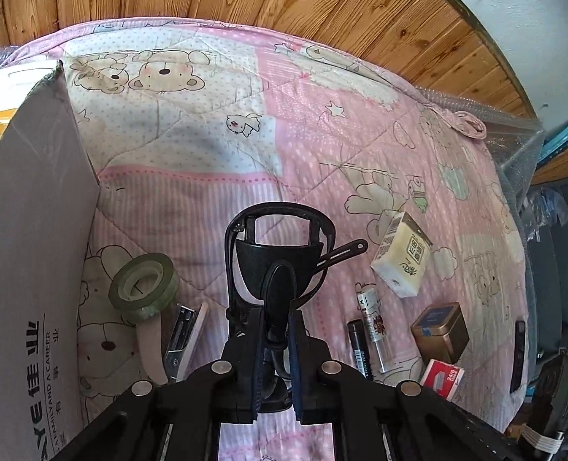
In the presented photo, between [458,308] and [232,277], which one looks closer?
[232,277]

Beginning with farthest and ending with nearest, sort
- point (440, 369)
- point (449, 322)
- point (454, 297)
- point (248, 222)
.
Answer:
point (454, 297)
point (449, 322)
point (440, 369)
point (248, 222)

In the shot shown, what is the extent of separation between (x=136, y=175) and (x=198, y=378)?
0.17 meters

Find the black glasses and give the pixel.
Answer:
(279, 259)

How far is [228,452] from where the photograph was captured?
13.7cm

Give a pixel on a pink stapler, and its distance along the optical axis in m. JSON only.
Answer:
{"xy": [184, 339], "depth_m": 0.140}

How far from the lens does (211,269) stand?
0.590ft

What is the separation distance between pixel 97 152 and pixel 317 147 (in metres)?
0.21

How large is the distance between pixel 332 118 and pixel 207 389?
30.3 centimetres

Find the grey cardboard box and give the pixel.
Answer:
(30, 259)

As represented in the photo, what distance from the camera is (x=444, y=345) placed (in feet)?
0.68

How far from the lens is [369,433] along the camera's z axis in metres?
0.05

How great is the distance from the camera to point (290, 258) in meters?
0.14

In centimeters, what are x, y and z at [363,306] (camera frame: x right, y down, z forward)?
(7.1, 6.7, 21.7)

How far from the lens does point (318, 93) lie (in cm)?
29.8

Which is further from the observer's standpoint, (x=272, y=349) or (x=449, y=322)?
(x=449, y=322)

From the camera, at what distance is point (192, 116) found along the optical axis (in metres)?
0.21

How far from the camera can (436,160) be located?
37.9 centimetres

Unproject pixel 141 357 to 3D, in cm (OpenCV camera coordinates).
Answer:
(-8.8, 7.8, 12.9)

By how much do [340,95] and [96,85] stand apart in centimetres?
29.8
